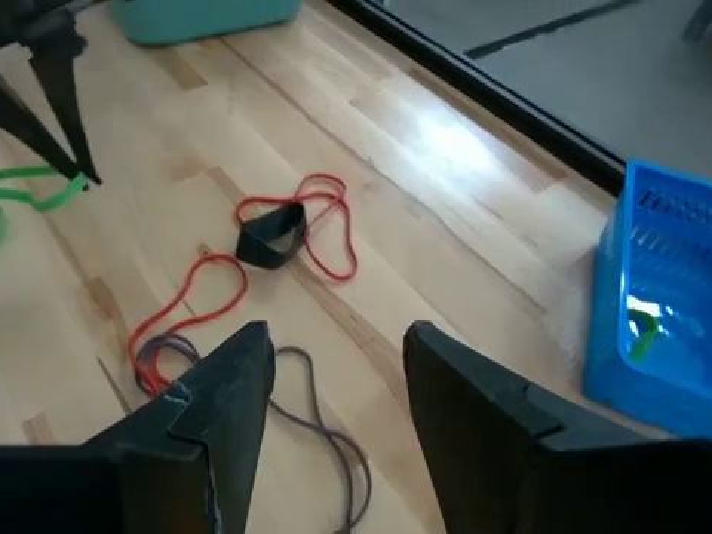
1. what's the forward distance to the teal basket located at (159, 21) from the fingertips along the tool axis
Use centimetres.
37.7 cm
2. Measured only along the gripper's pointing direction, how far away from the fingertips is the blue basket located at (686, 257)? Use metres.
0.196 m
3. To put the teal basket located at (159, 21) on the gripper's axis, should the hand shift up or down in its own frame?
up
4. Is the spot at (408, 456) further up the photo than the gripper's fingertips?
no
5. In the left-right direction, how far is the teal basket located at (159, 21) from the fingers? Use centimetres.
left by 13.7 cm
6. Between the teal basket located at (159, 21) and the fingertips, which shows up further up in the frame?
the teal basket located at (159, 21)
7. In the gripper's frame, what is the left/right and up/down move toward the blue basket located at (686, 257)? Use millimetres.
right by 239 mm, down by 50 mm
